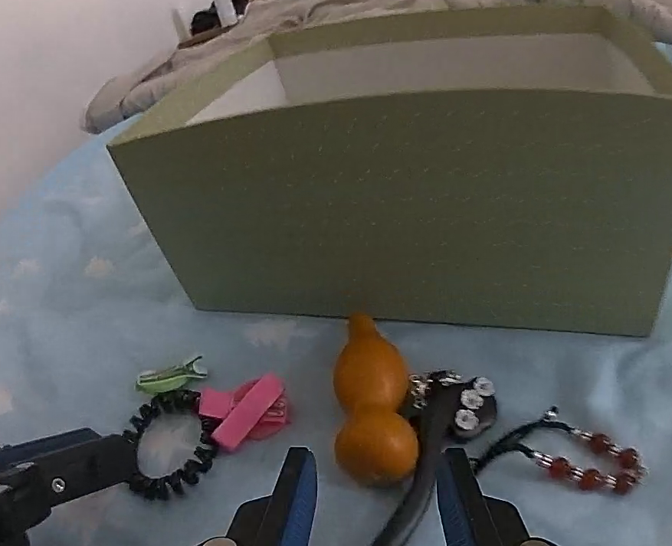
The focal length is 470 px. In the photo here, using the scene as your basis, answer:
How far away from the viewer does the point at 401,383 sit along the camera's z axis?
16.1 cm

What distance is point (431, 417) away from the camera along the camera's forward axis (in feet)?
0.495

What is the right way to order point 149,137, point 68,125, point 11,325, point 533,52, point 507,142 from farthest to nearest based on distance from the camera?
point 68,125, point 11,325, point 533,52, point 149,137, point 507,142

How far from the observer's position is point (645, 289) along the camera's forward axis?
0.152 metres

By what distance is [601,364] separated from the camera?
162 mm

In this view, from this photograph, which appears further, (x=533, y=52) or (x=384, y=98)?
(x=533, y=52)

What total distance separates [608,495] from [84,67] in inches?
60.56

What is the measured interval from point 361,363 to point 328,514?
2.15 inches

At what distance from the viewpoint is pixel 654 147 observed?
0.387 ft

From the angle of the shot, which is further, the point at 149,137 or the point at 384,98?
the point at 149,137

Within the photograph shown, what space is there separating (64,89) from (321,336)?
133.8 centimetres

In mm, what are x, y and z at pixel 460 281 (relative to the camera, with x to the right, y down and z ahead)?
(49, 3, 181)

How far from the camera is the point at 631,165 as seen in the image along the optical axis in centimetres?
12.5

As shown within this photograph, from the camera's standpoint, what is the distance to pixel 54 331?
28.3 centimetres

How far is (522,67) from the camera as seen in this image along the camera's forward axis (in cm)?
26.4

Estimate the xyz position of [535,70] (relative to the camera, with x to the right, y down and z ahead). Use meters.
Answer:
(0.123, -0.134, 0.263)

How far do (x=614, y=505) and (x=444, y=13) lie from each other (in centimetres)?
27.5

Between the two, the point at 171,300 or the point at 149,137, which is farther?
the point at 171,300

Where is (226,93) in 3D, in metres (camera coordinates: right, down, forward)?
(-0.070, -0.116, 0.279)

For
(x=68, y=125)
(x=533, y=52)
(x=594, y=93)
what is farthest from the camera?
(x=68, y=125)

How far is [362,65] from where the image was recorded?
303 millimetres

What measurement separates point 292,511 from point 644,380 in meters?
0.145

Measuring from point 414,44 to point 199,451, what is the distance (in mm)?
265
